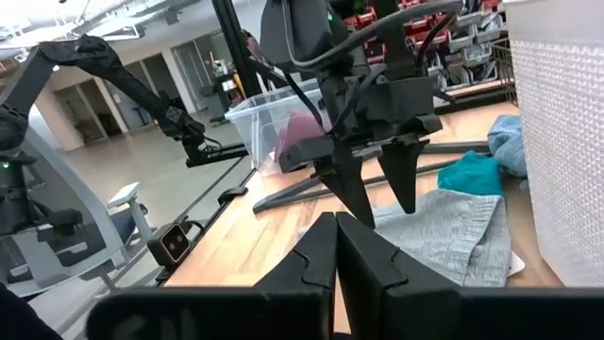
what is distance of the grey cloth at column 454, row 231 to the camera
Answer in metres. (Use missing if it's out of view.)
0.312 meters
ok so the surface at column 169, row 75 and the surface at column 548, row 197, which one is further away from the camera in this shot
the surface at column 169, row 75
Give me the range from the camera to the surface at column 437, row 144. Answer in metres.
0.543 meters
